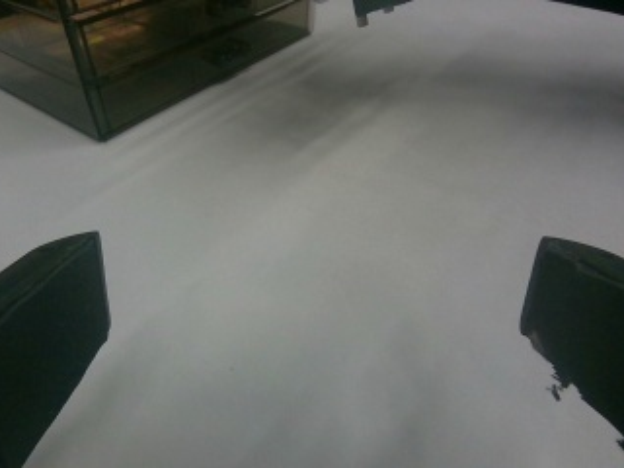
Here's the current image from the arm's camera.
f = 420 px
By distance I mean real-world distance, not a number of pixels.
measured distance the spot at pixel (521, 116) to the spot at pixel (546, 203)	9.7 cm
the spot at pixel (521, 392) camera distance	15.7 cm
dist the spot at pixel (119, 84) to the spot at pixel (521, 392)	24.7 cm
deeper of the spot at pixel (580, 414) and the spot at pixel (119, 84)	The spot at pixel (119, 84)
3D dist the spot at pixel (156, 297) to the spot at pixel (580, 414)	16.1 cm
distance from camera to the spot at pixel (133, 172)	22.5 cm
